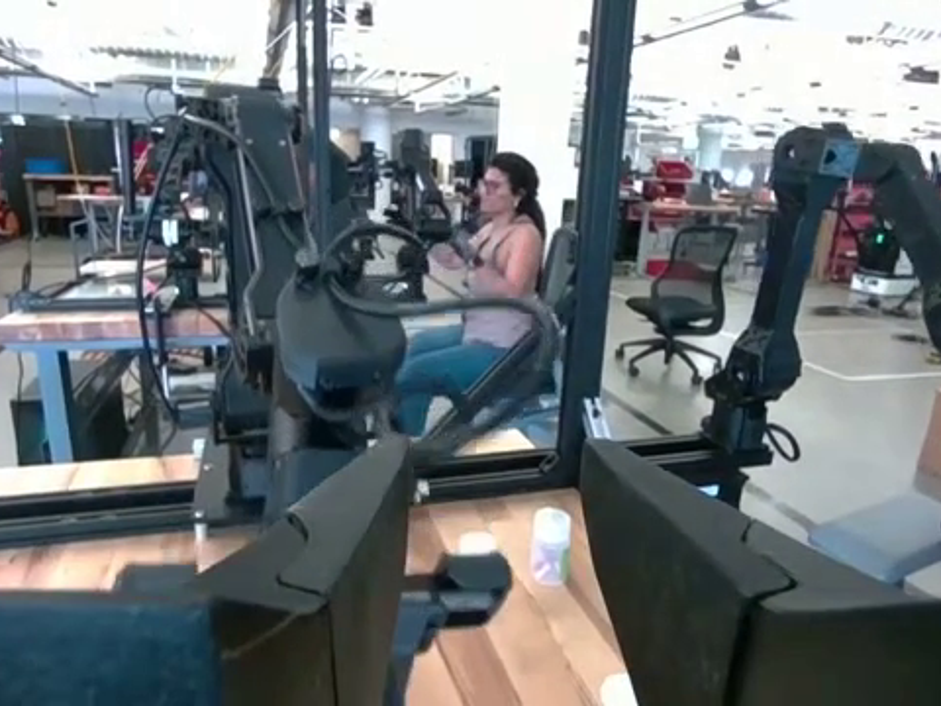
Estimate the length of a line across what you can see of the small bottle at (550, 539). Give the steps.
True span ≈ 6.9 cm
Edge pixels: (550, 508), (550, 585)
Span in the image = 585 − 508 = 77 px
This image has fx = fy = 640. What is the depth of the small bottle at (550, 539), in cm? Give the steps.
Distance = focal length × true span ÷ span in the image = 640 × 6.9 ÷ 77 = 57.4 cm
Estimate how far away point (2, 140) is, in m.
4.255
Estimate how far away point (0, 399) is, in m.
3.050
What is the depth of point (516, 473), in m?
0.744
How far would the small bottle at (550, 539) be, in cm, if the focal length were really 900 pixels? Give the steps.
Distance = focal length × true span ÷ span in the image = 900 × 6.9 ÷ 77 = 80.6 cm
